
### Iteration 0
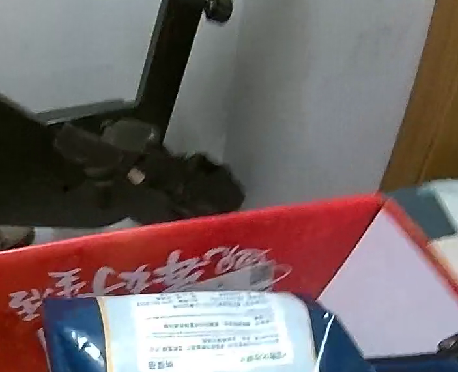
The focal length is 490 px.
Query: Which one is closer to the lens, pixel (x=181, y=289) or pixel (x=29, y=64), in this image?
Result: pixel (x=181, y=289)
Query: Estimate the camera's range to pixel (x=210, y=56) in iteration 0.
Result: 1.039 meters
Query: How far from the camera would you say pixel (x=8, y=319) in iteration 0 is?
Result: 0.195 meters

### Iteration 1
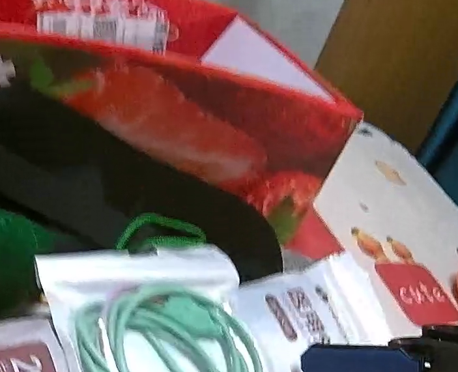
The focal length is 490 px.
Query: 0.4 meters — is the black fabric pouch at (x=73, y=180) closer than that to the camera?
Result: yes
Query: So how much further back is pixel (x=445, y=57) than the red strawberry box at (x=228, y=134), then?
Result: 0.585 meters
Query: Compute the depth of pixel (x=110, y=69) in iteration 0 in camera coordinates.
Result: 0.968 meters
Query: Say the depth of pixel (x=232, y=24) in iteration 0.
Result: 1.004 meters
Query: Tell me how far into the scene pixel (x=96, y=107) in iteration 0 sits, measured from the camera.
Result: 0.806 meters
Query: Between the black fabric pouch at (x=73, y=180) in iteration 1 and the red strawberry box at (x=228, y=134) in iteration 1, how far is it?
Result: 0.096 meters
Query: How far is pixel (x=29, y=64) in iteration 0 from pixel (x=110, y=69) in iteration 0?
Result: 0.170 meters
